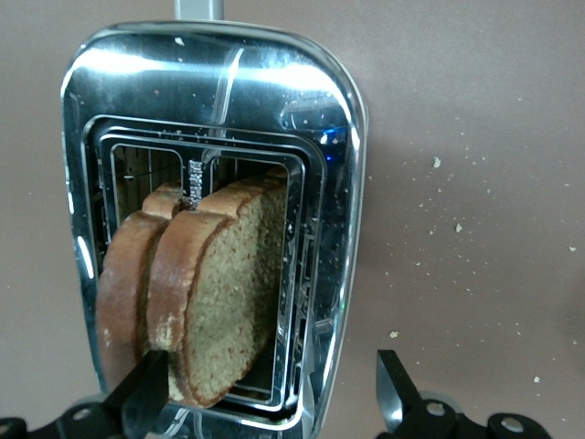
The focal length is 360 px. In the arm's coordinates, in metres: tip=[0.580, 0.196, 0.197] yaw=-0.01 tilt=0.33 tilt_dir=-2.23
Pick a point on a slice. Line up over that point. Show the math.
Slice: at (216, 264)
Where the gripper would land: (284, 328)
Gap right in the picture ≈ -0.022 m
Gap up in the picture ≈ 0.047 m
Picture right, in the arm's axes = (cos(yaw), sin(yaw)) = (cos(-0.01), sin(-0.01)) = (1.000, -0.010)
Picture up, in the arm's axes = (-sin(yaw), cos(yaw)) = (0.010, 1.000)
Move = gap right * picture right + gap up * picture up = -0.022 * (1.000, -0.010) + 0.047 * (0.010, 1.000) = (-0.022, 0.047) m
New position = tip + move = (0.580, 0.196) + (-0.022, 0.047) = (0.558, 0.243) m
Distance to move = sqrt((-0.022)^2 + 0.047^2) = 0.052 m
Lined up already (within 0.02 m)? 0.052 >= 0.02, so no
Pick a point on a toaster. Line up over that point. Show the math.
Toaster: at (204, 105)
Where the gripper would land: (284, 328)
Gap right in the picture ≈ -0.032 m
Gap up in the picture ≈ 0.111 m
Picture right, in the arm's axes = (cos(yaw), sin(yaw)) = (cos(-0.01), sin(-0.01)) = (1.000, -0.010)
Picture up, in the arm's axes = (-sin(yaw), cos(yaw)) = (0.010, 1.000)
Move = gap right * picture right + gap up * picture up = -0.032 * (1.000, -0.010) + 0.111 * (0.010, 1.000) = (-0.031, 0.111) m
New position = tip + move = (0.580, 0.196) + (-0.031, 0.111) = (0.549, 0.307) m
Distance to move = sqrt((-0.031)^2 + 0.111^2) = 0.115 m
Lined up already (within 0.02 m)? 0.115 >= 0.02, so no
